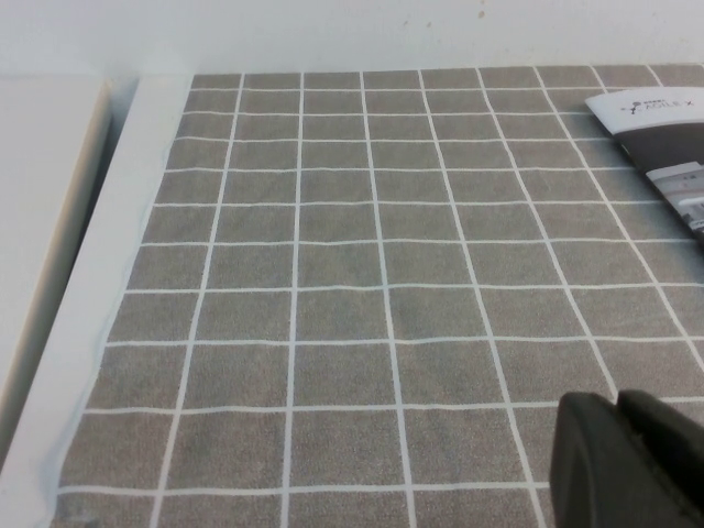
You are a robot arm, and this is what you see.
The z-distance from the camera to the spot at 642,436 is 94 mm.
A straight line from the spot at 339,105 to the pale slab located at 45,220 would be 256 mm long.
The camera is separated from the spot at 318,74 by 612 mm.
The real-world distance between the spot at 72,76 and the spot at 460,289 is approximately 418 mm.
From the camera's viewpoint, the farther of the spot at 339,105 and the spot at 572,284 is the spot at 339,105.
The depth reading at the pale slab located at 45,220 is 430 mm.
